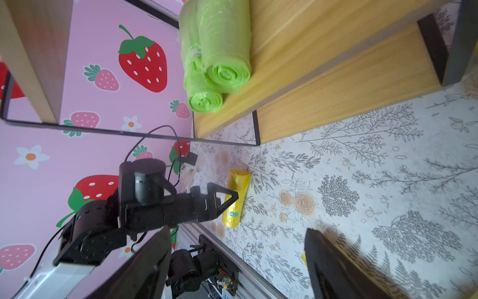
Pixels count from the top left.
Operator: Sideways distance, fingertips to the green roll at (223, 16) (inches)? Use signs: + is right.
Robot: -0.6
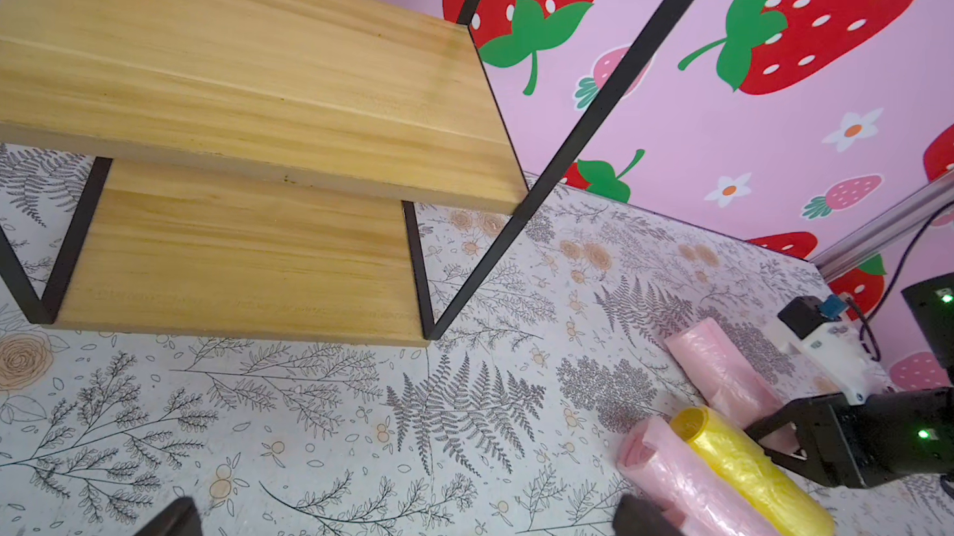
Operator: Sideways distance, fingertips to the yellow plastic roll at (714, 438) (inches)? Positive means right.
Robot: +10.3
